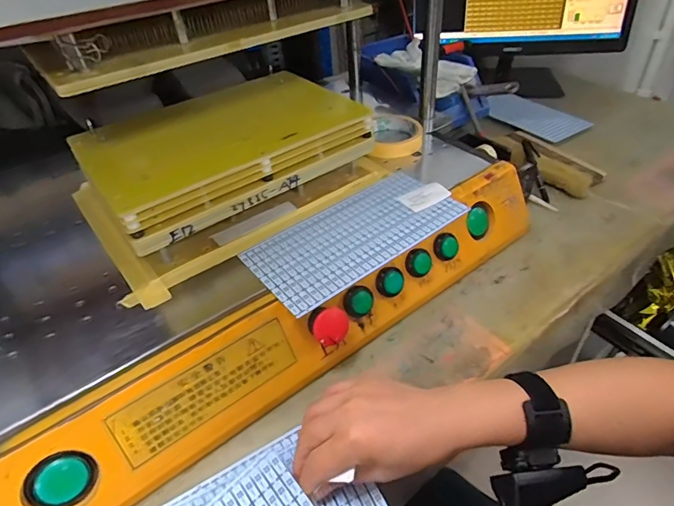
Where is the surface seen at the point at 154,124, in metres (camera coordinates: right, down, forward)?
(-0.206, -0.147, 0.507)

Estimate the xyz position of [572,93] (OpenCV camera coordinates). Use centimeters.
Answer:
(46.4, -31.3, 84.3)

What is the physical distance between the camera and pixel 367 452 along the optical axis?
315 mm

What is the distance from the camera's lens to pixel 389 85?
2.491ft

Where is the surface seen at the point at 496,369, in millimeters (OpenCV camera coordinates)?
(160, 117, 444)

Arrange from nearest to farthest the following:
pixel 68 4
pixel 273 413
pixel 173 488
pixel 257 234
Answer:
pixel 68 4, pixel 173 488, pixel 273 413, pixel 257 234

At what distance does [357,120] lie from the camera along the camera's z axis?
1.682 ft

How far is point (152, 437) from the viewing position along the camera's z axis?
1.228 ft

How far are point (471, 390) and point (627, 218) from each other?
1.342ft

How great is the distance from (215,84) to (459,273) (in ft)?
1.494

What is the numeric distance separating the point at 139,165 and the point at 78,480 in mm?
268

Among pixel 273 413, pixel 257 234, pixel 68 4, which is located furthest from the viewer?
pixel 257 234

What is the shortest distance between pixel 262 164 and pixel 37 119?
21.18 inches

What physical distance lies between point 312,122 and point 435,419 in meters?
0.336

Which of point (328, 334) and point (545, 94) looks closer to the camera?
point (328, 334)

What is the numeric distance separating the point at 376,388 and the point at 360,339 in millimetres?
114

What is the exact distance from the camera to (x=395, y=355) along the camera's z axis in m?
0.464

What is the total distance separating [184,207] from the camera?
43.2 cm

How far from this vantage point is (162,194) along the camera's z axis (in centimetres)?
41.5

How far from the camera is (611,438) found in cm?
34.5

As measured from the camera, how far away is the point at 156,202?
41.2cm

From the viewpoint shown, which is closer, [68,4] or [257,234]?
[68,4]
